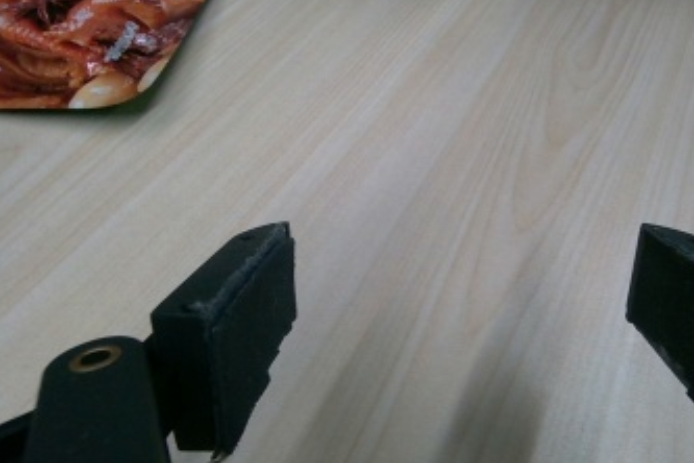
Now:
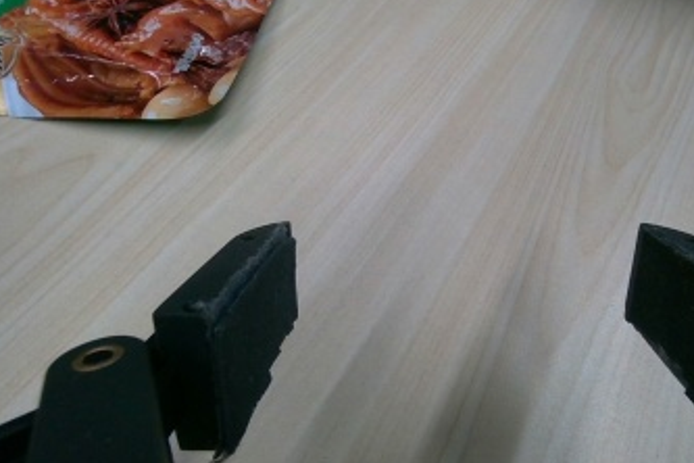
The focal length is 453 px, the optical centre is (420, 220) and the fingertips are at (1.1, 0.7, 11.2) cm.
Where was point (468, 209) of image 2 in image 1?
[403, 190]
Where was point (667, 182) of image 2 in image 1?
[610, 158]
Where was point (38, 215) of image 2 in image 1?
out of view
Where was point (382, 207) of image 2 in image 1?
[314, 190]
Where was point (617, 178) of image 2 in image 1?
[559, 155]
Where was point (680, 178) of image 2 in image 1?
[623, 153]
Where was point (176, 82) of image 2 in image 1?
[106, 71]
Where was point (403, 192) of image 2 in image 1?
[337, 175]
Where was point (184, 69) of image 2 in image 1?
[115, 58]
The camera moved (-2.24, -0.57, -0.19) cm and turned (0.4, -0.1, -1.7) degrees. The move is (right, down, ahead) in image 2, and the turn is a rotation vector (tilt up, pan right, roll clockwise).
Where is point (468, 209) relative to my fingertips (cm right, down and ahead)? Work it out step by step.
Match in image 1: (403, 190)
Lens distortion: small
Corrected for the turn = (403, 190) rotated by (-0.4, 0.1, 1.7) degrees = (405, 193)
Shift in x = 405 - 468 = -63 px
Pixels from centre = 405 - 420 = -15 px
Depth = (focal length * move right - pixels from centre * move ahead) / shift = (453 * (-2.24) - (-15) * (-0.19)) / (-63) = (-1014.72 - 2.85) / (-63) = -1017.57 / (-63) = 16.2 cm
Right of the camera = (x - centre x) * depth / focal length = (468 - 420) * 16.2 / 453 = 1.7 cm
Down from the camera = (y - centre y) * depth / focal length = (209 - 220) * 16.2 / 453 = -0.4 cm
Offset = (right, down, depth) - fingertips = (1.7, -0.4, 16.2) - (1.1, 0.7, 11.2) = (0.6, -1.1, 5.0) cm
Between the fingers? no
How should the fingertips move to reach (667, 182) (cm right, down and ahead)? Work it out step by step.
Match in image 1: (610, 158)
Lens distortion: small
Corrected for the turn = (610, 158) rotated by (-0.4, 0.1, 1.7) degrees = (612, 167)
Shift in x = 612 - 667 = -55 px
Pixels from centre = 612 - 420 = 192 px
Depth = (focal length * move right - pixels from centre * move ahead) / shift = (453 * (-2.24) - 192 * (-0.19)) / (-55) = (-1014.72 - (-36.48)) / (-55) = -978.24 / (-55) = 17.8 cm
Right of the camera = (x - centre x) * depth / focal length = (667 - 420) * 17.8 / 453 = 9.7 cm
Down from the camera = (y - centre y) * depth / focal length = (182 - 220) * 17.8 / 453 = -1.5 cm
Offset = (right, down, depth) - fingertips = (9.7, -1.5, 17.8) - (1.1, 0.7, 11.2) = (8.6, -2.2, 6.6) cm
Between the fingers? no
